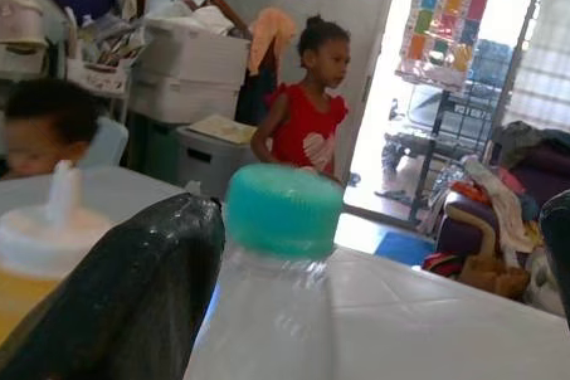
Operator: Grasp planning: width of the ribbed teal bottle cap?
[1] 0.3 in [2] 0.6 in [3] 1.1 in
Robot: 3
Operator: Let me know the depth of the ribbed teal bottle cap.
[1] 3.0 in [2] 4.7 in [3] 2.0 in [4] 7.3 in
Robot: 2
